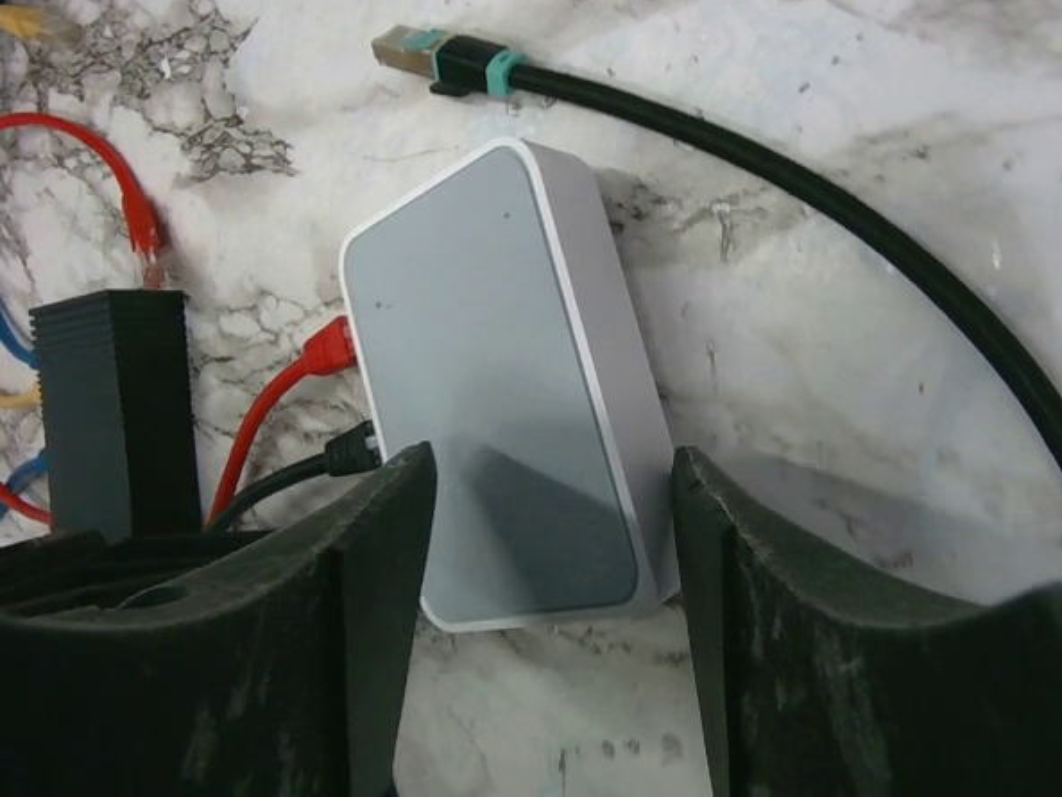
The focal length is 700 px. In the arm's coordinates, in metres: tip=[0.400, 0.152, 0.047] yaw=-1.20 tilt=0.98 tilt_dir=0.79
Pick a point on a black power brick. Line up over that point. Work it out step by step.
Black power brick: at (113, 344)
Where the gripper would land: (551, 464)
Gap right in the picture ~ -0.190 m
Gap up in the picture ~ 0.032 m
Picture right, in the arm's axes = (cos(yaw), sin(yaw)) = (cos(-1.20), sin(-1.20)) = (0.362, -0.932)
Picture up, in the arm's axes = (-sin(yaw), cos(yaw)) = (0.932, 0.362)
Move = gap right * picture right + gap up * picture up = -0.190 * (0.362, -0.932) + 0.032 * (0.932, 0.362) = (-0.039, 0.189) m
New position = tip + move = (0.400, 0.152) + (-0.039, 0.189) = (0.361, 0.341) m
Length of the move = sqrt((-0.039)**2 + 0.189**2) = 0.193 m
Lined up to begin with (within 0.02 m)? 0.193 >= 0.02, so no
